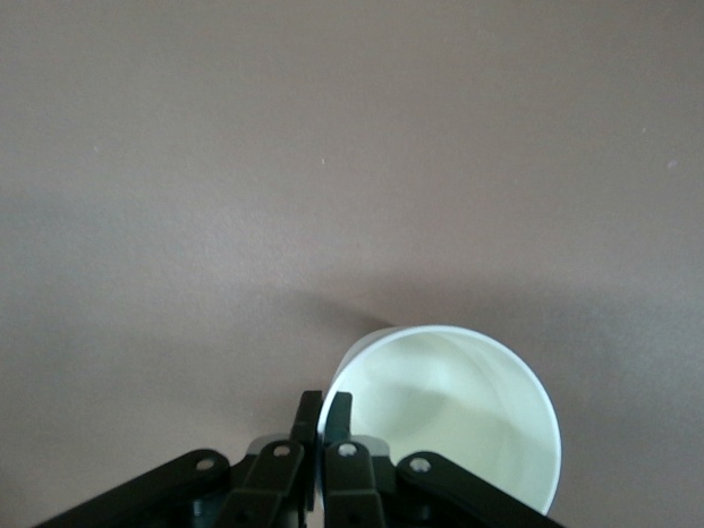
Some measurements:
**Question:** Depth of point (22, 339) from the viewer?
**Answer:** From the lens, point (22, 339) is about 233mm away.

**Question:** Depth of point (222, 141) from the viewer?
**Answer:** From the lens, point (222, 141) is about 233mm away.

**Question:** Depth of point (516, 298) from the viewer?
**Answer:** From the lens, point (516, 298) is about 222mm away.

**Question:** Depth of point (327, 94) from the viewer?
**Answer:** From the lens, point (327, 94) is about 232mm away.

